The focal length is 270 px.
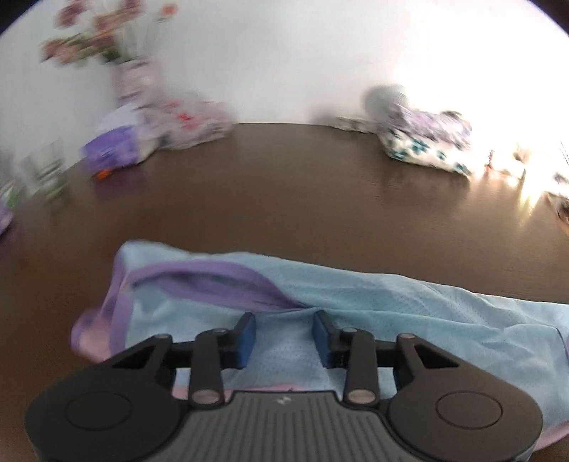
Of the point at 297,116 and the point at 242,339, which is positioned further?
the point at 297,116

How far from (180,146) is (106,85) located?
0.42 meters

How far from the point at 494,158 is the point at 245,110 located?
0.64 meters

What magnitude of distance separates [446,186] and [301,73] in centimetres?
44.4

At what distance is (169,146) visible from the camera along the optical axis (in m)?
0.48

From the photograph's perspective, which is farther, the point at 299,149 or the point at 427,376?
the point at 299,149

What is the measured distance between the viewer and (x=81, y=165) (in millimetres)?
481

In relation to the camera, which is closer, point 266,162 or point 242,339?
point 242,339

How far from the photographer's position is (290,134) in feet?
1.69

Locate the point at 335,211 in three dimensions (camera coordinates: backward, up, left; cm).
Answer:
(-27.5, 4.9, -5.2)

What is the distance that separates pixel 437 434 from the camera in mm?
43

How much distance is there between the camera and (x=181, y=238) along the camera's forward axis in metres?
0.24

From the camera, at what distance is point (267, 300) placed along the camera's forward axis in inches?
6.75

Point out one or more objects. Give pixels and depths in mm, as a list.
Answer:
- light blue garment [391, 302]: 167 mm

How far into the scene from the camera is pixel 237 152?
0.43m

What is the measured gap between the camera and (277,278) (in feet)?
0.61

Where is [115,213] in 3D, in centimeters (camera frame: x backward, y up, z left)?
(-28.6, 5.6, 22.0)

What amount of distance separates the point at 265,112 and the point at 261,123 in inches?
1.75
